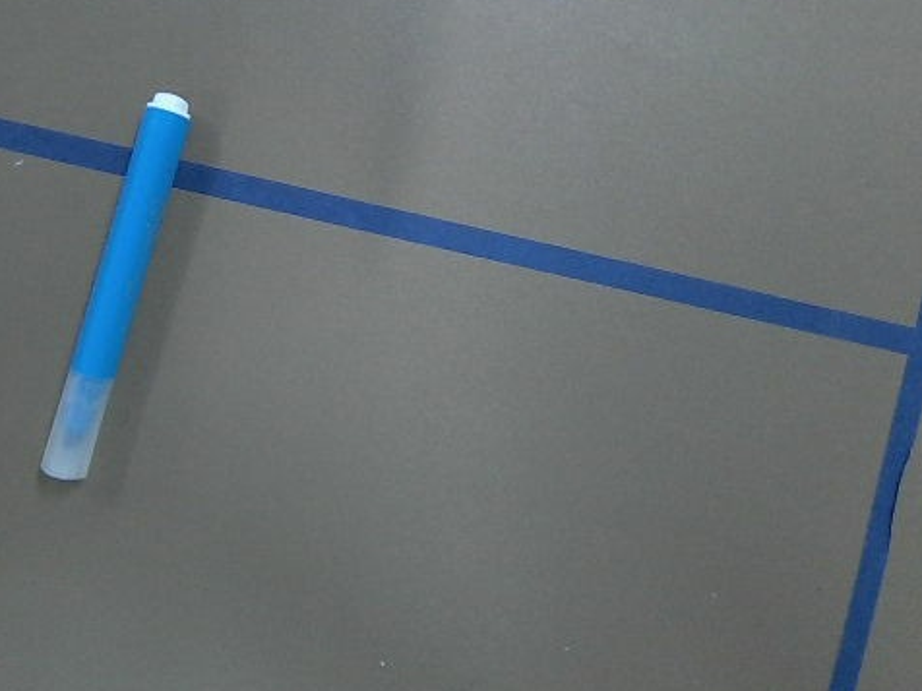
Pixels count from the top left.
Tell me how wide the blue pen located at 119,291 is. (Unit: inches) 0.6 inches
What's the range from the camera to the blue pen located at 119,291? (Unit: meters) 0.298 meters
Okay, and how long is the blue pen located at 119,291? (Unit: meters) 0.134 meters
